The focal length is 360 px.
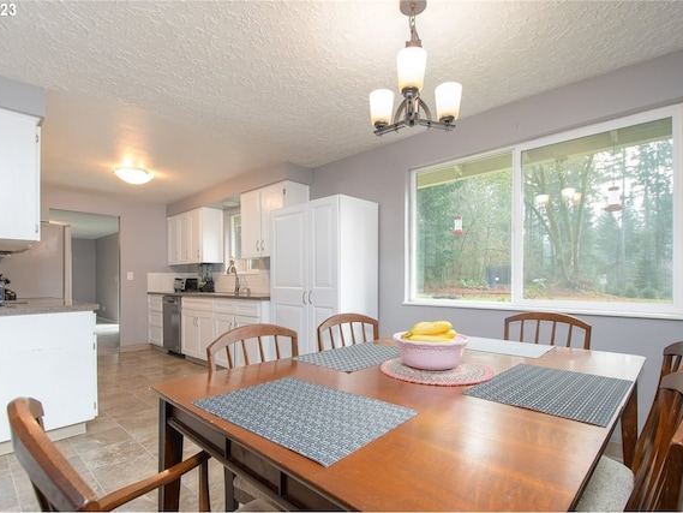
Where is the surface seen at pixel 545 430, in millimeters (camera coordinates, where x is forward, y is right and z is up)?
(838, 484, -413)

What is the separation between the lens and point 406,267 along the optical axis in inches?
129

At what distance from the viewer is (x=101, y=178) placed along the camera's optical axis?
14.5 feet

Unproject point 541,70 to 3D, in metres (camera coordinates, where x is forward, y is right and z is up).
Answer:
(2.17, 1.23, 1.14)

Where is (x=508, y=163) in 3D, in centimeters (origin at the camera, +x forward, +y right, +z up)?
(278, 131, 73)

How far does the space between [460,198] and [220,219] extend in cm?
372

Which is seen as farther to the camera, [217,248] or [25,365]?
[217,248]

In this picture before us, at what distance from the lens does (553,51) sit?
1.98 meters

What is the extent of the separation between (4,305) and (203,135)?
1.91m

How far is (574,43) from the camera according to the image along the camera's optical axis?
192 cm

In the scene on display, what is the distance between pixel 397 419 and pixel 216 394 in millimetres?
562

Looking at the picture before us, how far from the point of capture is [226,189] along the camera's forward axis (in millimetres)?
4763

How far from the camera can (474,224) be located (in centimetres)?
296

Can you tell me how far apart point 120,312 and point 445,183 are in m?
5.00

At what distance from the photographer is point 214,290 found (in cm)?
561

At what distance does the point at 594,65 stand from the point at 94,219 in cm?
736

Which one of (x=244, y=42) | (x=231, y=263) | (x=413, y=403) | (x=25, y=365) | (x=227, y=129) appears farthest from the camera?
(x=231, y=263)

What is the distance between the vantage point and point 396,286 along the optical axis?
3322 mm

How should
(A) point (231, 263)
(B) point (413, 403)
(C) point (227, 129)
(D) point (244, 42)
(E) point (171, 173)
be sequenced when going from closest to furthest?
(B) point (413, 403)
(D) point (244, 42)
(C) point (227, 129)
(E) point (171, 173)
(A) point (231, 263)

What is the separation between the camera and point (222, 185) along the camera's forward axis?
15.8 feet

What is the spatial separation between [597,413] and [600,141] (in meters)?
2.15

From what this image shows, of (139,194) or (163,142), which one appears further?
(139,194)

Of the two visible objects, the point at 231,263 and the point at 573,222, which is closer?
the point at 573,222
